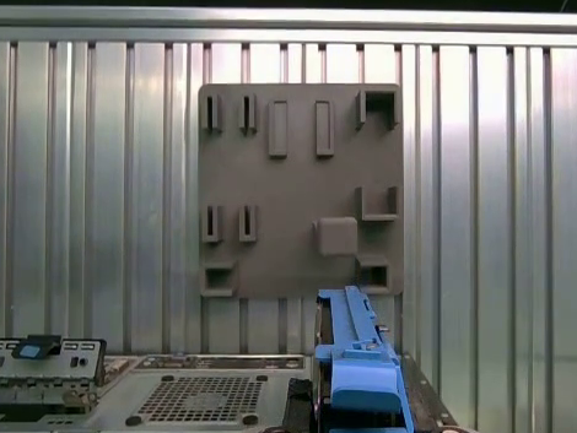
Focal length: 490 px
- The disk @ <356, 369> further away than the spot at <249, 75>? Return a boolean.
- False
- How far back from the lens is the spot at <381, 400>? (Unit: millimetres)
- 115 millimetres.
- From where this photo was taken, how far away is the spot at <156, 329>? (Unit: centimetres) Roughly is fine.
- 51 centimetres from the camera.
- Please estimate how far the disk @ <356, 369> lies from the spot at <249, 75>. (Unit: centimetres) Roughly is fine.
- ~43 centimetres
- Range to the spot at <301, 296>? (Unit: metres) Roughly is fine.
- That's 0.49 metres.
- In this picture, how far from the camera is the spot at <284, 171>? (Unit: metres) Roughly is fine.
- It's about 0.49 metres away.
